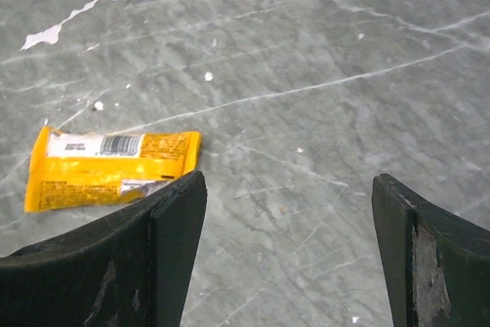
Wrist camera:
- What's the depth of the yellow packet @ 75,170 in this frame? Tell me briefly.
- Approximately 29 centimetres.
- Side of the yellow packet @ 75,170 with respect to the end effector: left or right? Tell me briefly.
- From what I can see, left.
